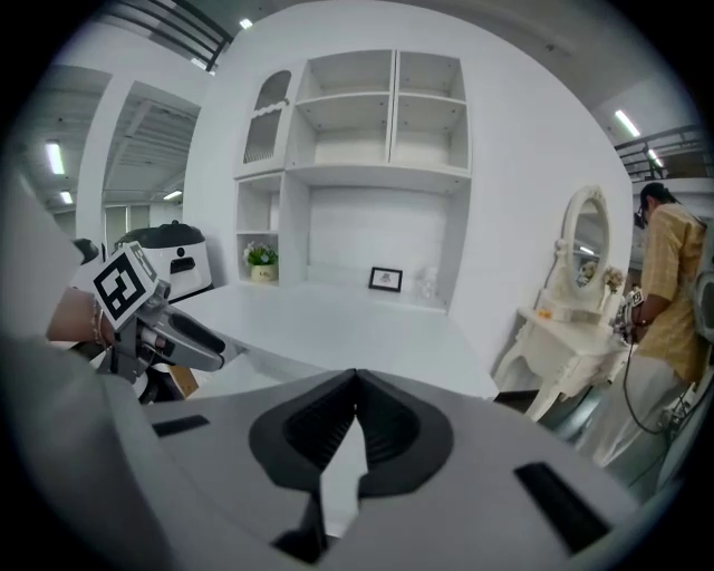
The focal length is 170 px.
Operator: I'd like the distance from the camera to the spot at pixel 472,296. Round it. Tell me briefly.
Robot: 31 inches or so.
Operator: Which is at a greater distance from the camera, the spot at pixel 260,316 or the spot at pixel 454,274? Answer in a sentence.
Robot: The spot at pixel 454,274 is the more distant one.
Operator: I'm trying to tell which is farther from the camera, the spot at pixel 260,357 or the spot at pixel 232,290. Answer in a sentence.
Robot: The spot at pixel 232,290 is further away.
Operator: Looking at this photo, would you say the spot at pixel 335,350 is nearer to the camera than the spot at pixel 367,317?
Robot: Yep
